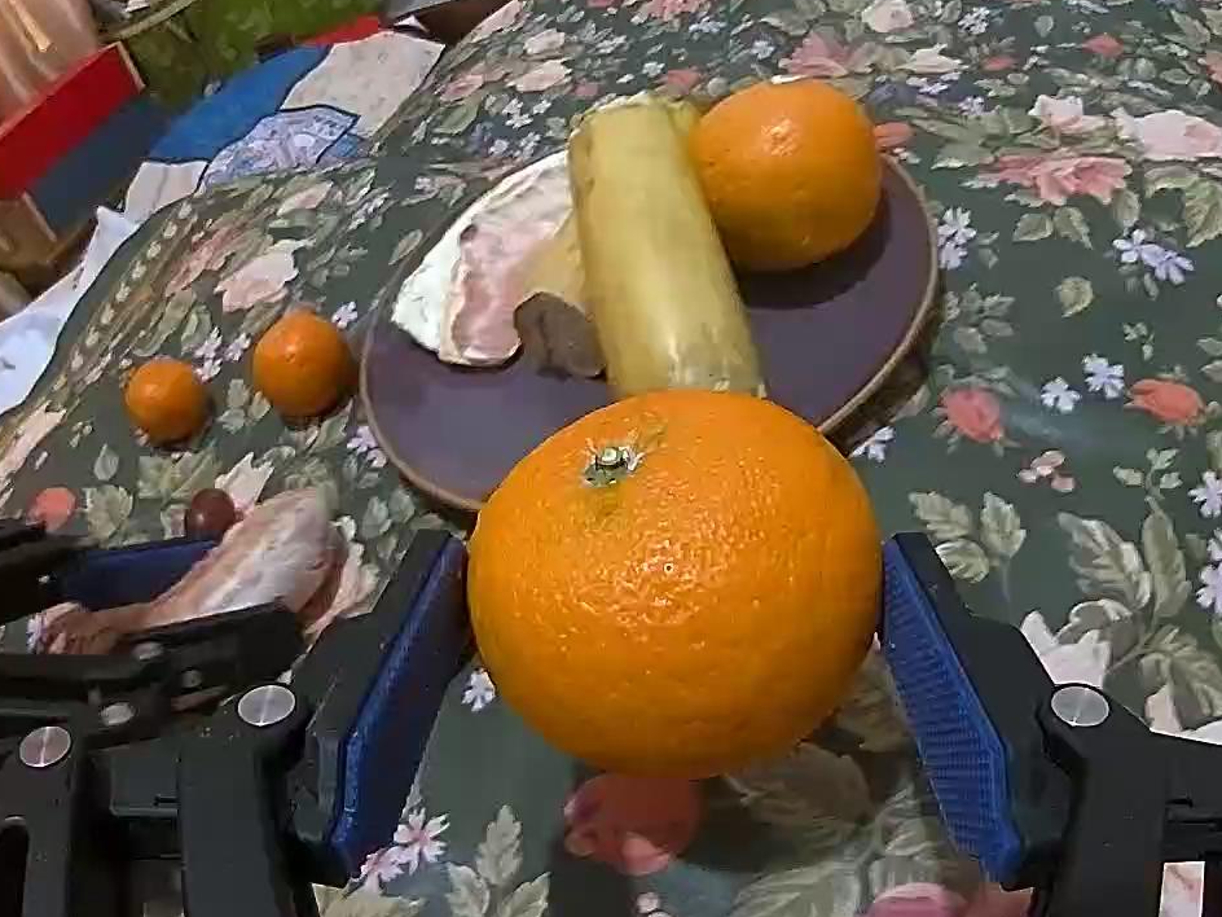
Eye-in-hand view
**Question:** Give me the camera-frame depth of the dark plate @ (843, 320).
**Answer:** Depth: 0.231 meters.

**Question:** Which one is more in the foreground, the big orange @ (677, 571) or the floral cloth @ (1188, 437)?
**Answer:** The big orange is closest.

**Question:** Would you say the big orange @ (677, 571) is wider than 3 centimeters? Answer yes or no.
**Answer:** yes

